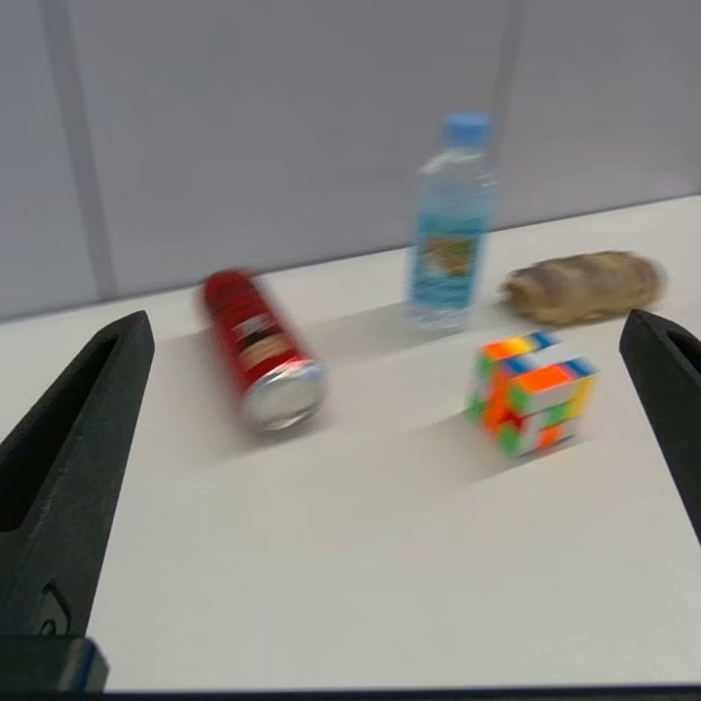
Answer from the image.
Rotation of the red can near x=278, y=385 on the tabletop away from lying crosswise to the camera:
60°
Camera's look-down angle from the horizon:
35°
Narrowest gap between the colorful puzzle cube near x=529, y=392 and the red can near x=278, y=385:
105 millimeters
